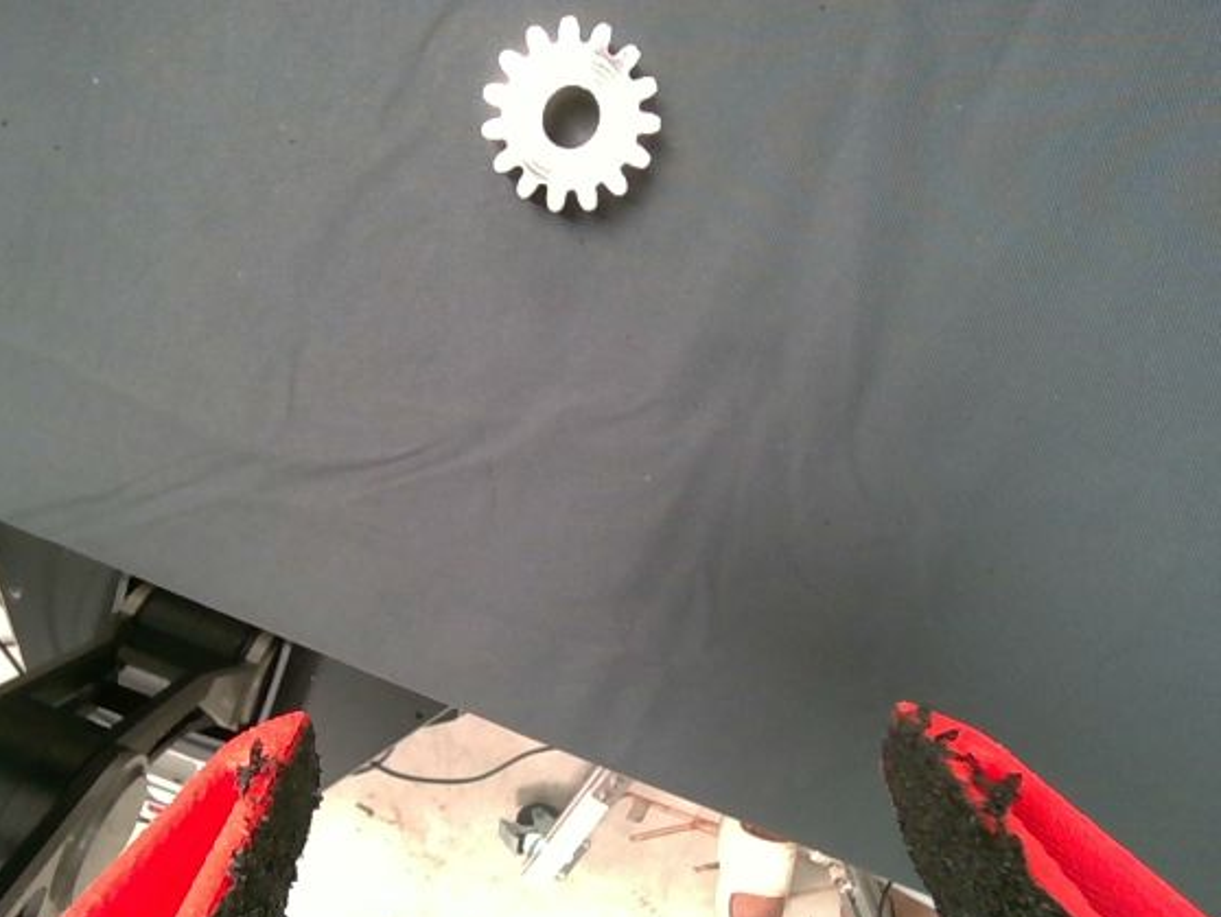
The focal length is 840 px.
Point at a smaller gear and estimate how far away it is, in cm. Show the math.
Location: (561, 64)
Edge pixels: (490, 118), (643, 108)
Apparent span = sqrt((643 - 490)^2 + (118 - 108)^2) = 153 px
True span ≈ 4.7 cm
Distance from the camera = focal length * true span / apparent span = 840 * 4.7 / 153 = 25.8 cm
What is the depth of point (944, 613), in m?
0.312
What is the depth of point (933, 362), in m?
0.285
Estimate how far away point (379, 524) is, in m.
0.313
